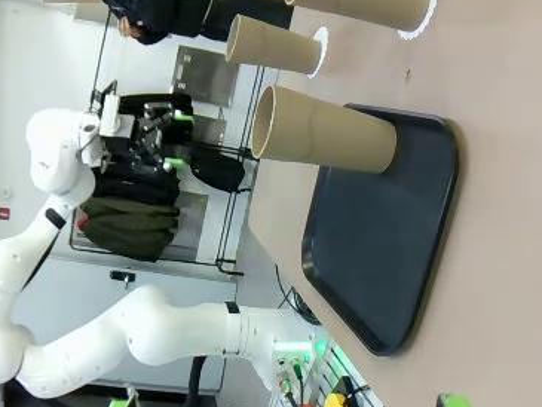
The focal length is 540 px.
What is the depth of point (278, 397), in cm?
116.0
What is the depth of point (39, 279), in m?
4.132
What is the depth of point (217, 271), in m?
4.594
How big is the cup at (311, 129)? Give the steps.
Physical span ~ 17.2 cm
Endpoints: (254, 119), (395, 144)
Span in the image = sqrt((395 - 254)**2 + (144 - 119)**2) = 143 px
